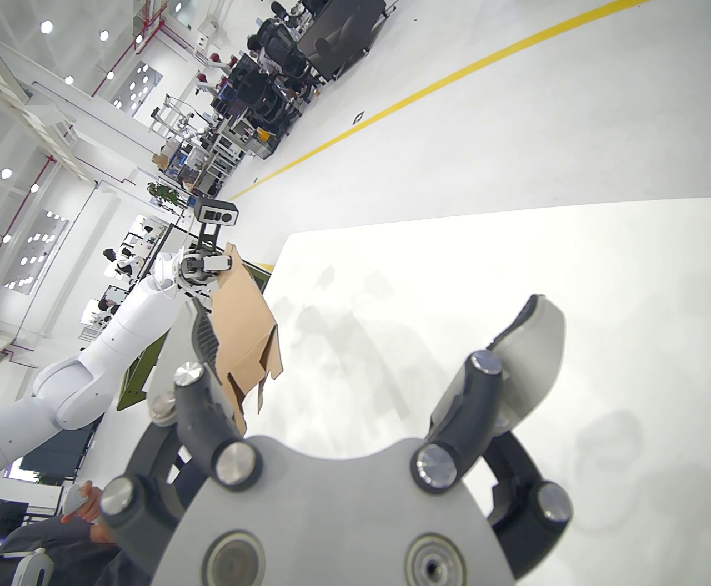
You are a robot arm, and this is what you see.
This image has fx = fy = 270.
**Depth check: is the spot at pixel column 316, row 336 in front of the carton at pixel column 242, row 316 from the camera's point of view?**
no

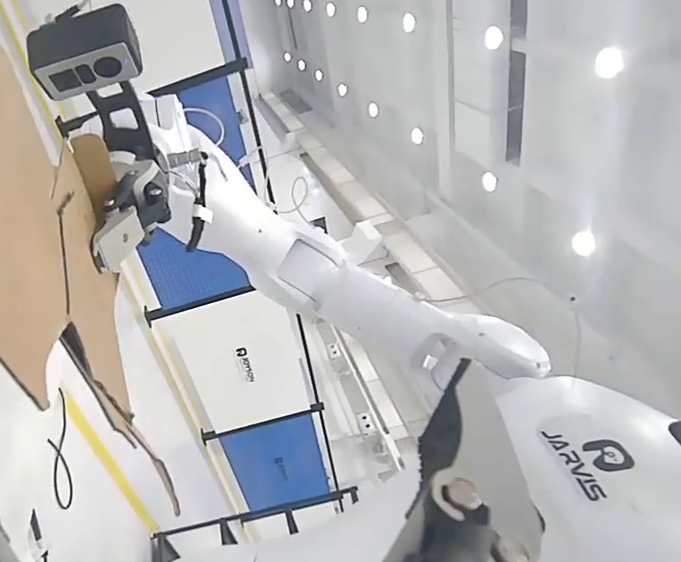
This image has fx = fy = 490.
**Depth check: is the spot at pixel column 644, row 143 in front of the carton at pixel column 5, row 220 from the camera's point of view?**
no

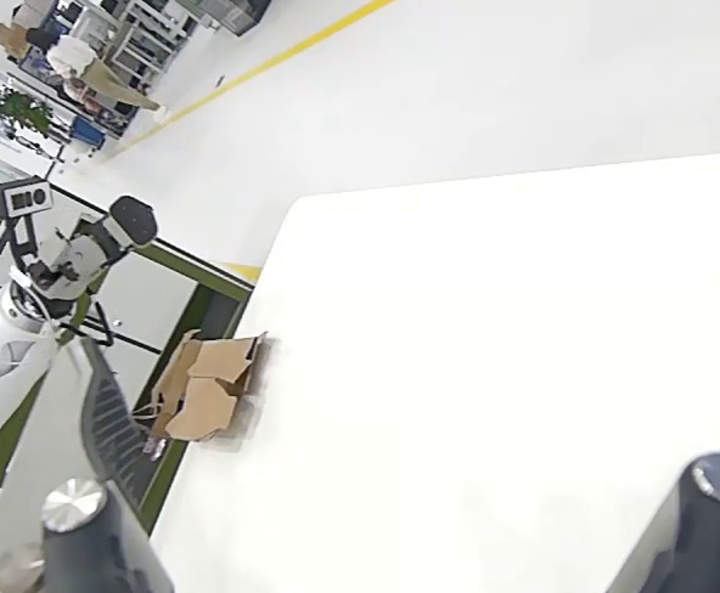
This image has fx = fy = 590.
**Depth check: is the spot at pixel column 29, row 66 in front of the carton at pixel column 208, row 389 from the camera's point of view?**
no

